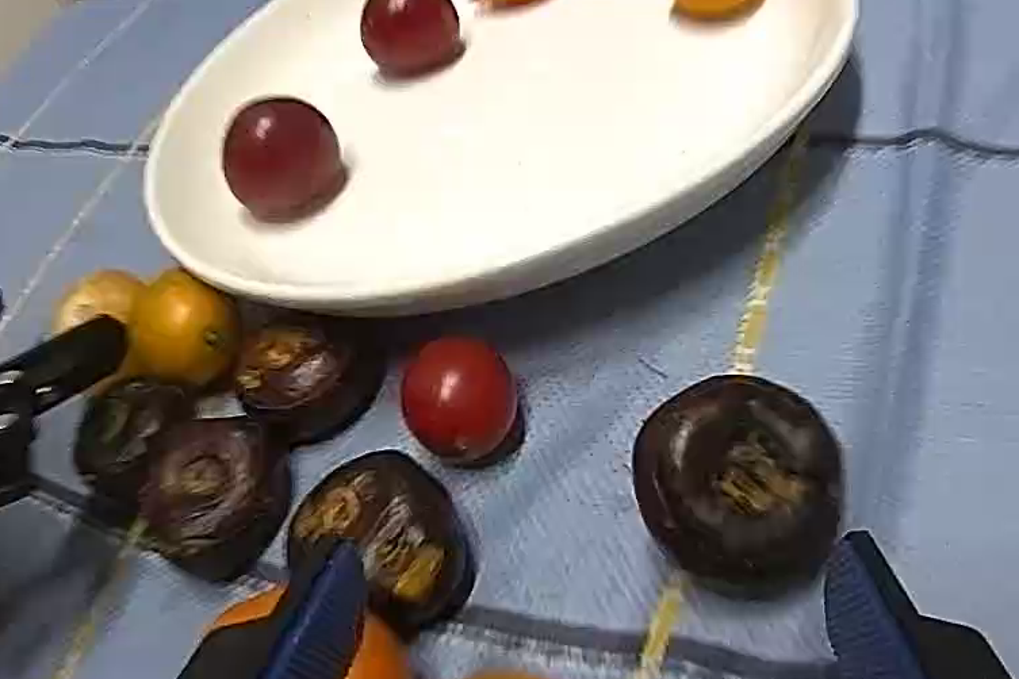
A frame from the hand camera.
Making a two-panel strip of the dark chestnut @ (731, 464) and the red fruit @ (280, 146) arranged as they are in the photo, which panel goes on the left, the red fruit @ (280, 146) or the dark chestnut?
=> The red fruit
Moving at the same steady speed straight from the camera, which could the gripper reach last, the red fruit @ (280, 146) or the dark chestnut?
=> The red fruit
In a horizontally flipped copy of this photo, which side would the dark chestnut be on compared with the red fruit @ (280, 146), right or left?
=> Left
